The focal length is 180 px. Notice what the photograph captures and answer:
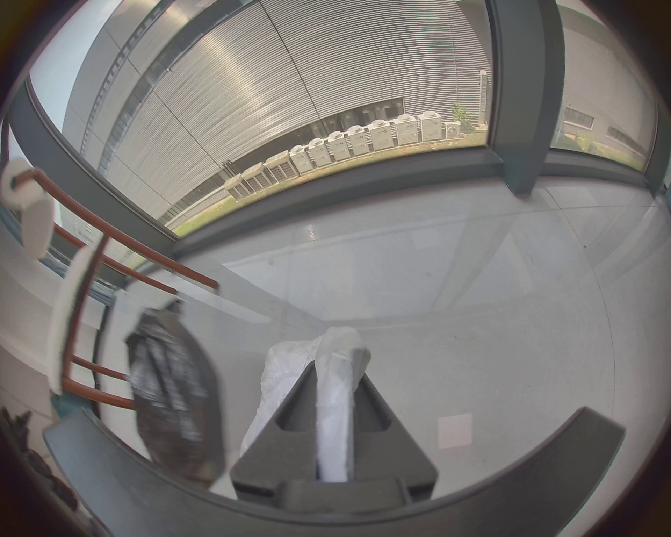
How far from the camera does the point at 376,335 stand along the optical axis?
0.333 meters

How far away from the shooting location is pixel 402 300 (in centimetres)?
34.6

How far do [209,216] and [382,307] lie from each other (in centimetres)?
80.6

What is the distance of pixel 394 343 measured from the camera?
12.37 inches

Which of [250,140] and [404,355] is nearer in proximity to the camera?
[404,355]

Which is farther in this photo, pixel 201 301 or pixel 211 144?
pixel 201 301

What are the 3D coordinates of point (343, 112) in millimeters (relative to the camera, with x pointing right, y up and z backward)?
(22, 386, -363)

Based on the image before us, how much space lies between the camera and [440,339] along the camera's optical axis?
0.287 metres

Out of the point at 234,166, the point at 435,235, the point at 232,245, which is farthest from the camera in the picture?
the point at 232,245

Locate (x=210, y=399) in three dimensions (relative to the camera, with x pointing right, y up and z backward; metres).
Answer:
(-0.130, -0.137, -0.141)

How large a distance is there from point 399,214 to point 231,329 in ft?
1.842

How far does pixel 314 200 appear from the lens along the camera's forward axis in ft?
1.735

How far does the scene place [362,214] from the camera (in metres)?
0.484

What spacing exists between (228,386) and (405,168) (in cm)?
75.3

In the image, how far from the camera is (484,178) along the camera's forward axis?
1.262 ft

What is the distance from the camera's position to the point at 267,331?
0.422m

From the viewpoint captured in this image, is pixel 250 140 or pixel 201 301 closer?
pixel 250 140

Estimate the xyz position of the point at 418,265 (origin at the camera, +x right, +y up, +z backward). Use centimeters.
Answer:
(17.9, 0.8, -36.5)

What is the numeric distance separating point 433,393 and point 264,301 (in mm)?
439

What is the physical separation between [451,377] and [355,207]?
1.522 ft

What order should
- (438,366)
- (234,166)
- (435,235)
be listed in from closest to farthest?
(438,366) → (435,235) → (234,166)

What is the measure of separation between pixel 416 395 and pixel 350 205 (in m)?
0.490

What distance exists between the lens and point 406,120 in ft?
1.189
